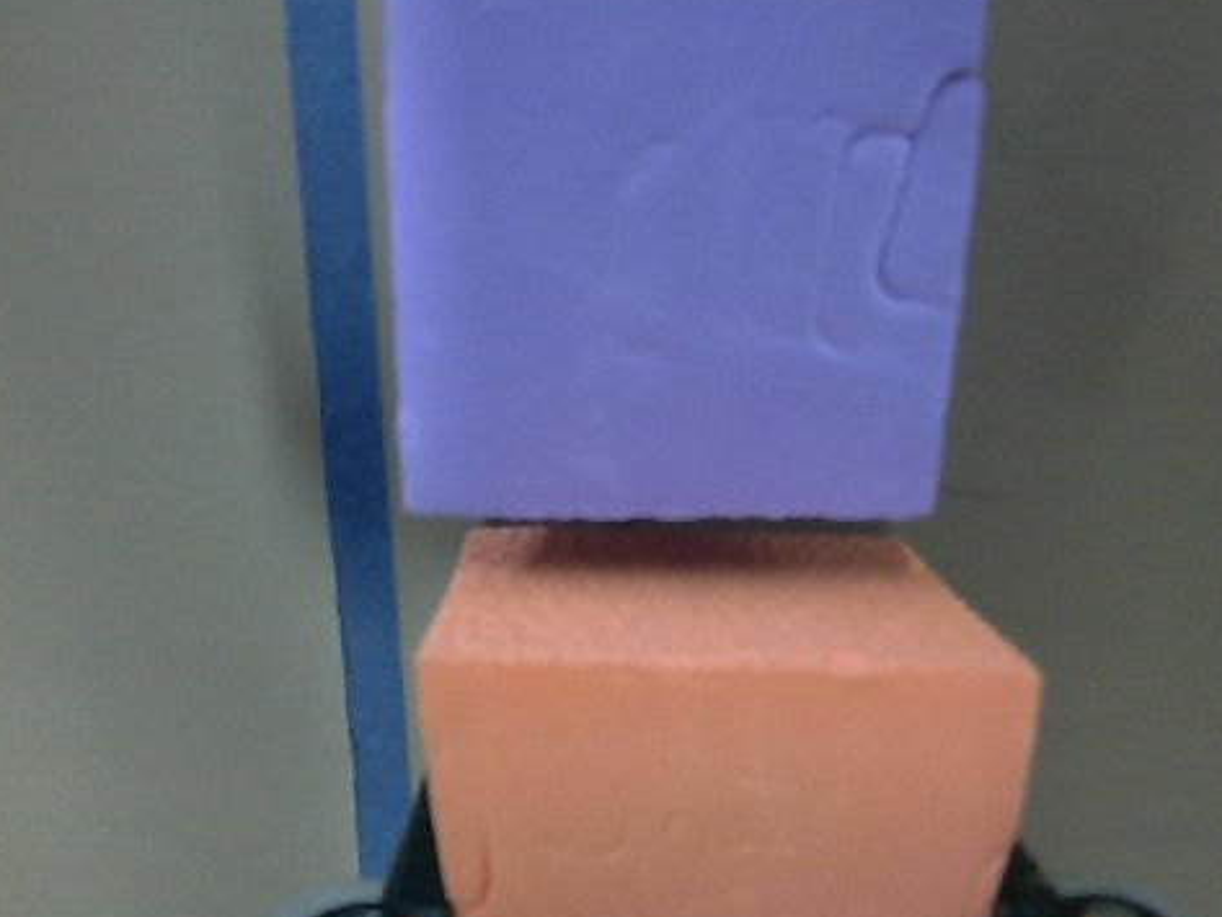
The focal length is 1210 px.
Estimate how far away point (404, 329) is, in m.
0.121
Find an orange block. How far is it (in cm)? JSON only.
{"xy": [722, 807], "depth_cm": 11.8}
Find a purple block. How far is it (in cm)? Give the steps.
Pixel: (678, 210)
Endpoints: (391, 211), (972, 211)
Apparent span = 972 - 391 = 581 px
Real span ≈ 5.7 cm
Depth = focal length × real span / apparent span = 1210 × 5.7 / 581 = 11.9 cm
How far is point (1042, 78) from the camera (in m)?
0.171
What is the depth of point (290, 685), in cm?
19.8
